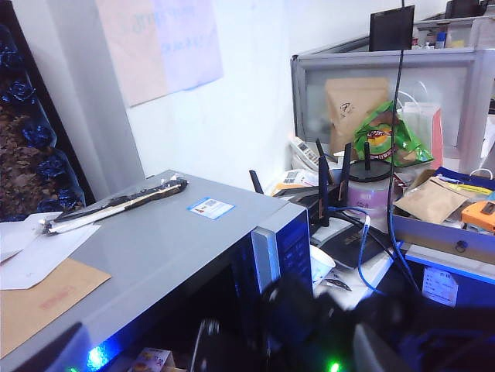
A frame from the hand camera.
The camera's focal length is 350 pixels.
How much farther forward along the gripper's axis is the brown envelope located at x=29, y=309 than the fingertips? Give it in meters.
0.193
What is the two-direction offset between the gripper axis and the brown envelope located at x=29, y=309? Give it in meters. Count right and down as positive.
[-0.227, 0.210]
